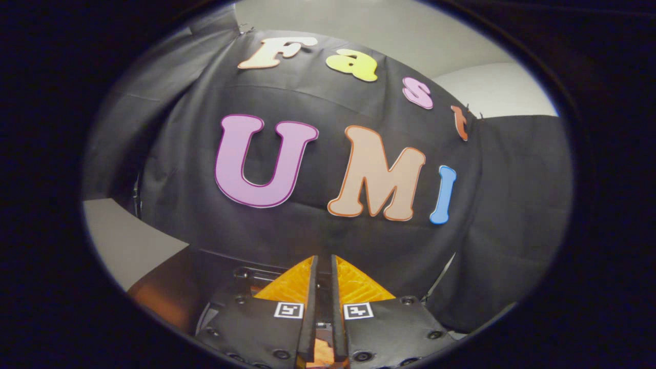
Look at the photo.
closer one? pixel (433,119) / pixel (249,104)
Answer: Pixel (249,104)
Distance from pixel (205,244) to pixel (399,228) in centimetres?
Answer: 71.1 cm
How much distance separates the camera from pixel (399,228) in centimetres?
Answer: 58.0 cm
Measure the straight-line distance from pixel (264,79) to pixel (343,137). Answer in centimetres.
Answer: 39.5 cm
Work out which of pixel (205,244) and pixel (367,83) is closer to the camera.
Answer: Pixel (205,244)
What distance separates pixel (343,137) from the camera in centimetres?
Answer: 50.1 cm
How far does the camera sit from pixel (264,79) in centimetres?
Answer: 43.8 cm
